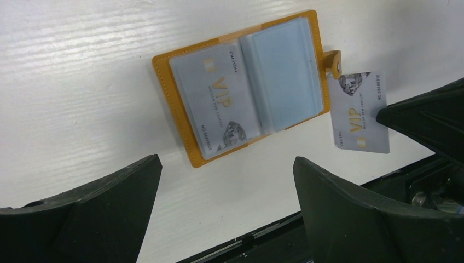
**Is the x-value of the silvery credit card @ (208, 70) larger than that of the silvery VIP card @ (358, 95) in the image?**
No

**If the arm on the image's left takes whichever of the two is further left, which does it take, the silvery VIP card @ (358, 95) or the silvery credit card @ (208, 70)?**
The silvery credit card

